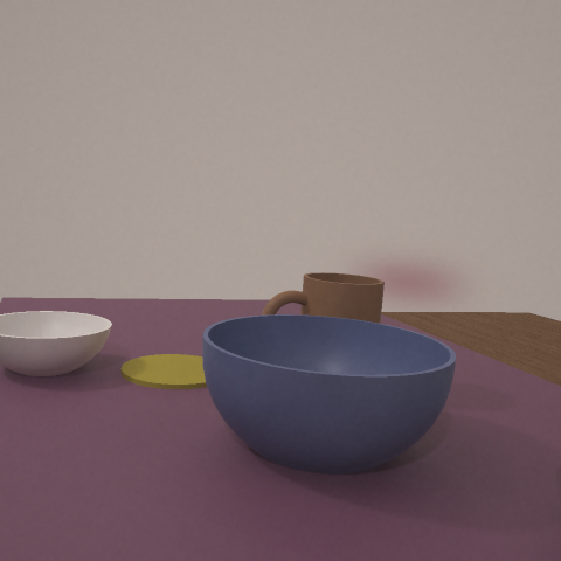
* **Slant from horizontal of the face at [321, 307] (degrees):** 90
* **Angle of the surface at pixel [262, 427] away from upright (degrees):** 24
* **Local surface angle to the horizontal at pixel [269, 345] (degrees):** 79
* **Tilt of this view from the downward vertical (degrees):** 82
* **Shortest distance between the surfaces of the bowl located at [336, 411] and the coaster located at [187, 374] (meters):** 0.062
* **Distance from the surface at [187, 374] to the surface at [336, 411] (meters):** 0.220
